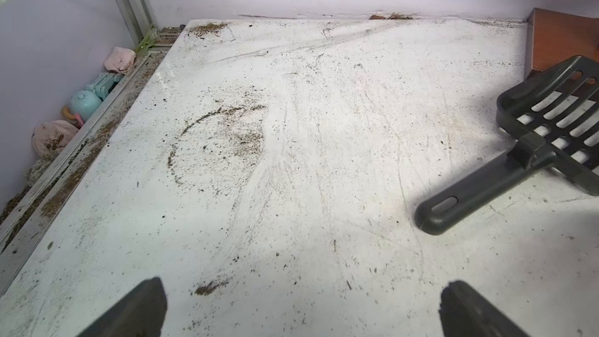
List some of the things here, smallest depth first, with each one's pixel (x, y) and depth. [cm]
- pink cloth: [48, 137]; 29.1 cm
- teal toy: [84, 103]; 31.4 cm
- teal toy: [101, 87]; 34.1 cm
- pink cloth: [121, 60]; 37.1 cm

